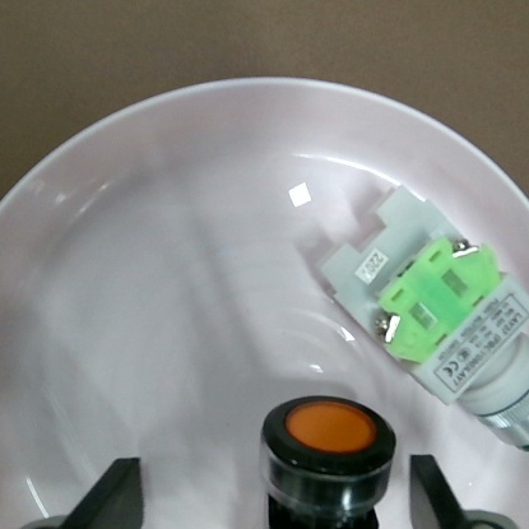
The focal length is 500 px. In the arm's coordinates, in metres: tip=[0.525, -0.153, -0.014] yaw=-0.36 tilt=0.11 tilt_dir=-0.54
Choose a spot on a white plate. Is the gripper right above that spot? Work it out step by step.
White plate: at (135, 305)
Where the gripper would land: (275, 468)
Error right in the picture ≈ -0.040 m
Error up in the picture ≈ 0.058 m
Picture right, in the arm's axes = (cos(yaw), sin(yaw)) = (cos(-0.36), sin(-0.36)) = (0.936, -0.352)
Picture up, in the arm's axes = (-sin(yaw), cos(yaw)) = (0.352, 0.936)
Move = error right × picture right + error up × picture up = -0.040 × (0.936, -0.352) + 0.058 × (0.352, 0.936) = (-0.017, 0.068) m
New position = tip + move = (0.525, -0.153) + (-0.017, 0.068) = (0.508, -0.085) m
Distance to move = √((-0.017)² + 0.068²) = 0.070 m
Lined up (within 0.02 m)? 0.070 ≥ 0.02, so no
